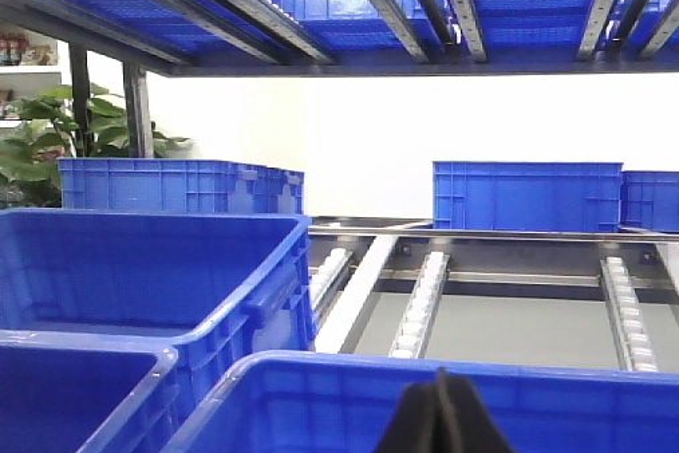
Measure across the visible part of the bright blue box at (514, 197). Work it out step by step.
Physical span ≈ 41.7 cm
Endpoints: (434, 197), (619, 197)
Span in the image = 619 − 434 = 185 px
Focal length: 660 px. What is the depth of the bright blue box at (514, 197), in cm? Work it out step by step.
Depth = focal length × physical span / span in the image = 660 × 41.7 / 185 = 148.8 cm
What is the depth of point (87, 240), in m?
0.873
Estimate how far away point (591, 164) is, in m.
1.482
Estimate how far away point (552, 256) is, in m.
1.145
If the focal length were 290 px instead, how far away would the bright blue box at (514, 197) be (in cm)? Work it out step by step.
Depth = focal length × physical span / span in the image = 290 × 41.7 / 185 = 65.4 cm
